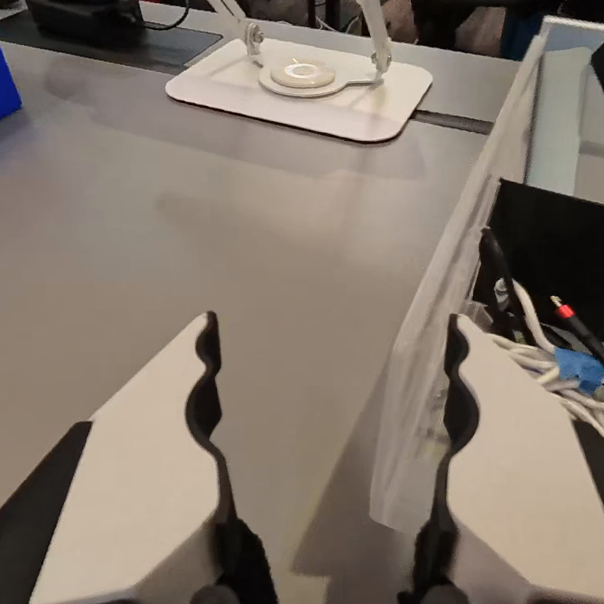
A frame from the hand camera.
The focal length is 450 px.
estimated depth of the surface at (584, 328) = 18.2 centimeters.
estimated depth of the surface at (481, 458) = 7.6 centimeters.
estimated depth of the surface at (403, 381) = 12.1 centimeters.
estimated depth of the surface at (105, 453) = 8.2 centimeters.
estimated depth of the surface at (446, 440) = 19.6 centimeters.
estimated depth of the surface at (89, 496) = 7.3 centimeters.
